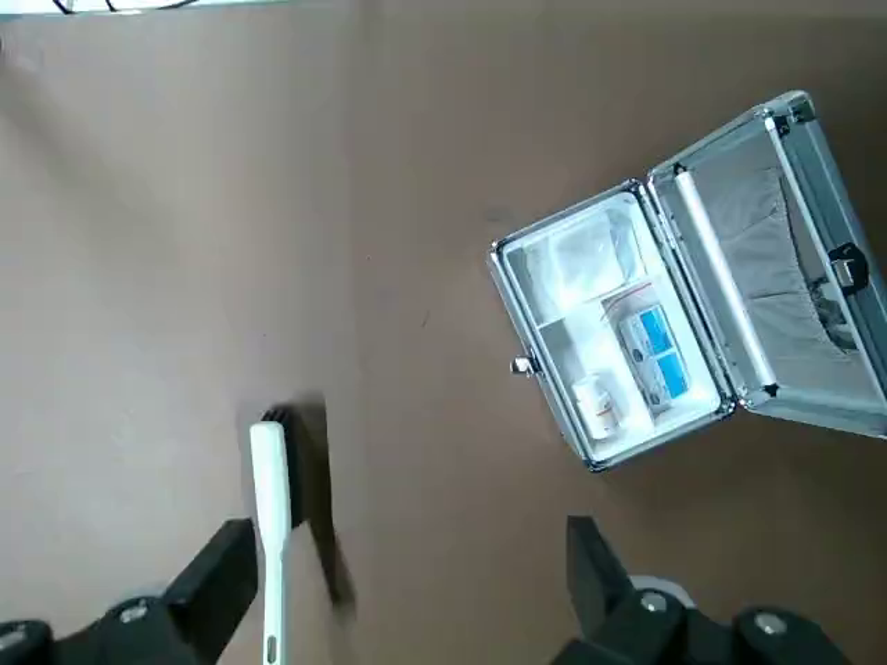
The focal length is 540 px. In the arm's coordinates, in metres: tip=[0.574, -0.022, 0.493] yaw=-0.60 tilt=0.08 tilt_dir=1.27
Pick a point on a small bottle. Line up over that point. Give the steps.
Small bottle: pixel (592, 398)
Spot straight below the gripper: (449, 363)
Error right in the picture ~ 0.145 m
Error up in the picture ~ -0.026 m
Picture right, in the arm's axes = (cos(yaw), sin(yaw)) = (cos(-0.60), sin(-0.60)) = (0.825, -0.565)
Picture up, in the arm's axes = (-sin(yaw), cos(yaw)) = (0.565, 0.825)
Move = error right * picture right + error up * picture up = 0.145 * (0.825, -0.565) + (-0.026) * (0.565, 0.825) = (0.105, -0.103) m
New position = tip + move = (0.574, -0.022) + (0.105, -0.103) = (0.679, -0.125) m
Distance to move = sqrt(0.105**2 + (-0.103)**2) = 0.147 m
Lined up already (within 0.02 m)? 0.147 >= 0.02, so no
